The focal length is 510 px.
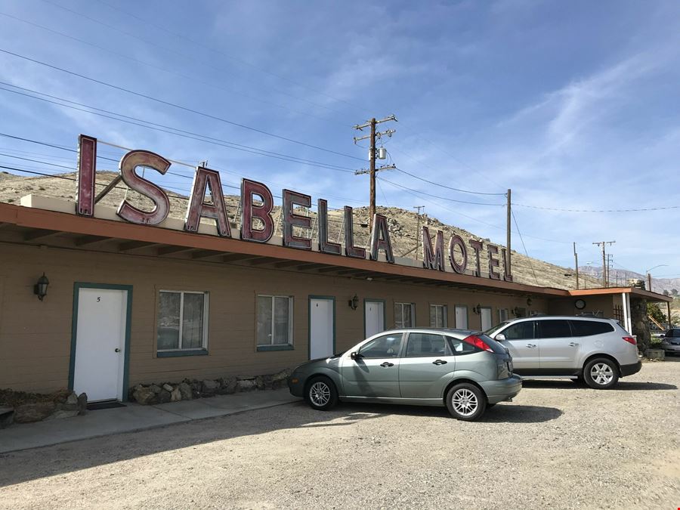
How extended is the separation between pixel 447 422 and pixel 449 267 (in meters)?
11.2

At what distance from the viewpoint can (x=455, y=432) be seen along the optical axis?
25.1ft

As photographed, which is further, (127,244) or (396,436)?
(127,244)

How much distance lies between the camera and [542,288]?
1022 inches

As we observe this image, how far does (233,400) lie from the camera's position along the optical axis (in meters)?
10.5

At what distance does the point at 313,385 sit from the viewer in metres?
9.61

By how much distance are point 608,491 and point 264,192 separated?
9.09 meters

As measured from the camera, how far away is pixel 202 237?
10.0 m

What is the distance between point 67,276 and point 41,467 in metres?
4.21

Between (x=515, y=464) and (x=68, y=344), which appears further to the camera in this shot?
(x=68, y=344)

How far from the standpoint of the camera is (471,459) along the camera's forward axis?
6.21 m

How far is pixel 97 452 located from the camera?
21.8 feet

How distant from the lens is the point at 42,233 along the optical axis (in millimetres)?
8602

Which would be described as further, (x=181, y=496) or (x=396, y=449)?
(x=396, y=449)

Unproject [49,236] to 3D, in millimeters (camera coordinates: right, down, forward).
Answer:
(-5154, -335, 9117)

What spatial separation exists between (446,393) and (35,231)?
24.0ft

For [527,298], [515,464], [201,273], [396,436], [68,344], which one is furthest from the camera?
[527,298]

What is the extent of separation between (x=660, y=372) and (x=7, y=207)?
19.1m

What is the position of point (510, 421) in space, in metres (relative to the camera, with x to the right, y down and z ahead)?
(2.80, 2.75, 8.45)

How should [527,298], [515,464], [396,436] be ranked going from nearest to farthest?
1. [515,464]
2. [396,436]
3. [527,298]

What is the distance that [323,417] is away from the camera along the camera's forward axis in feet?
29.2

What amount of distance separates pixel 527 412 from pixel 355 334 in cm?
719

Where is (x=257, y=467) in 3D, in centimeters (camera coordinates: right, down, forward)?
(-94, 242, 586)
